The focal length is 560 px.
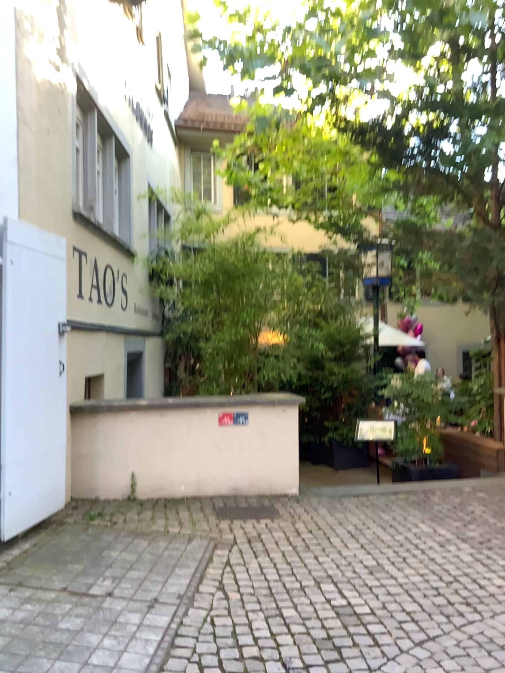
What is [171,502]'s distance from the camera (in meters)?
4.73

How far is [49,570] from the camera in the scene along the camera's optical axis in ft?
10.9

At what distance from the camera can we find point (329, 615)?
9.76ft

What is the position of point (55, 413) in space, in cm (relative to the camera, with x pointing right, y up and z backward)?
(-140, -60, -401)

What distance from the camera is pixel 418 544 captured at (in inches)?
160

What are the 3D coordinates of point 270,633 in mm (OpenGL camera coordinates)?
(95, -1480, -2732)

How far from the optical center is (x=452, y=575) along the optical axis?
355cm

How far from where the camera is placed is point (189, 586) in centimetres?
323

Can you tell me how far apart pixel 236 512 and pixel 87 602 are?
1.78 meters

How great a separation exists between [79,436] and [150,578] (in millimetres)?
1487

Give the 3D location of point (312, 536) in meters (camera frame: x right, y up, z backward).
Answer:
(0.46, -1.54, -4.19)

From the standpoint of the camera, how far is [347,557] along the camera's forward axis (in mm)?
3820

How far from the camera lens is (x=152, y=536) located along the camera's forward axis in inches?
157

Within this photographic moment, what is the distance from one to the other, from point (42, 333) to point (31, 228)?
71 centimetres

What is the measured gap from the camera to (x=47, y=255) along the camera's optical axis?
12.6ft

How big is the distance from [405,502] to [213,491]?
5.56ft
